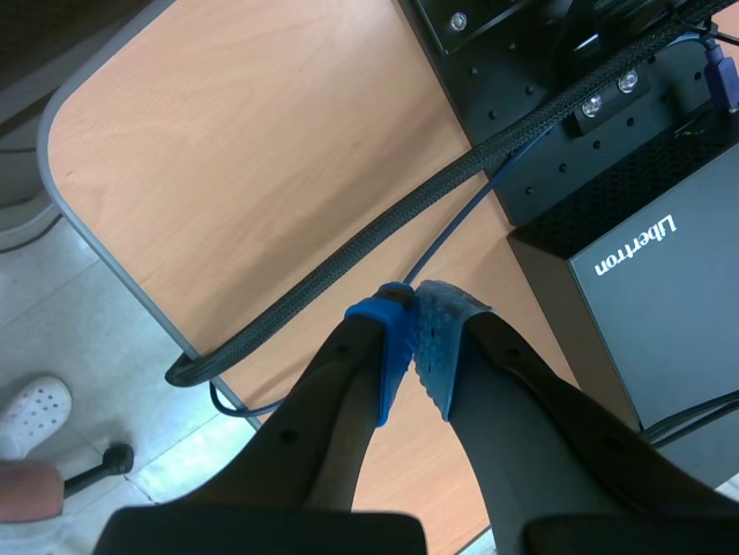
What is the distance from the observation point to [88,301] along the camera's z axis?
0.95 metres

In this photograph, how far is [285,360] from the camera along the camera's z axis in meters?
0.33

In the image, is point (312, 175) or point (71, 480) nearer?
point (312, 175)

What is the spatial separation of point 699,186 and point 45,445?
1.28 meters

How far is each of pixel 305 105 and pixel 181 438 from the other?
40.91 inches

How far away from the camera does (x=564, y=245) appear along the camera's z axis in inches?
11.18

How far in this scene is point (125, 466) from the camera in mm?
1043

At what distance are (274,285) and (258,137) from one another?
0.10m

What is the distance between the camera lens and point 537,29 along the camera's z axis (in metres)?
0.29

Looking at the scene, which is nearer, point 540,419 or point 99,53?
point 540,419

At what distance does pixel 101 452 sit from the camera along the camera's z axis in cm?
106.2

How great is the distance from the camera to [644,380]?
0.31 meters

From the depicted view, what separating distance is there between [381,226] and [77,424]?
1.07m

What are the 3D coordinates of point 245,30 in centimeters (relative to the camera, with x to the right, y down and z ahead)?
(-7.6, -15.1, 26.6)

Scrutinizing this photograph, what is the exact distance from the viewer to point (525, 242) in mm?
314

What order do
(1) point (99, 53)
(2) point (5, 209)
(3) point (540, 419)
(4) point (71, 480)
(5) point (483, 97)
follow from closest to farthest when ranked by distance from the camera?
(3) point (540, 419), (1) point (99, 53), (5) point (483, 97), (2) point (5, 209), (4) point (71, 480)

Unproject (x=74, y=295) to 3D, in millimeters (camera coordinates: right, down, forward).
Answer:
(-627, 19, 944)

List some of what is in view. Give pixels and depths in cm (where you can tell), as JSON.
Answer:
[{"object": "black box", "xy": [658, 279], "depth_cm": 28.5}, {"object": "braided cable", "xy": [381, 237]}]
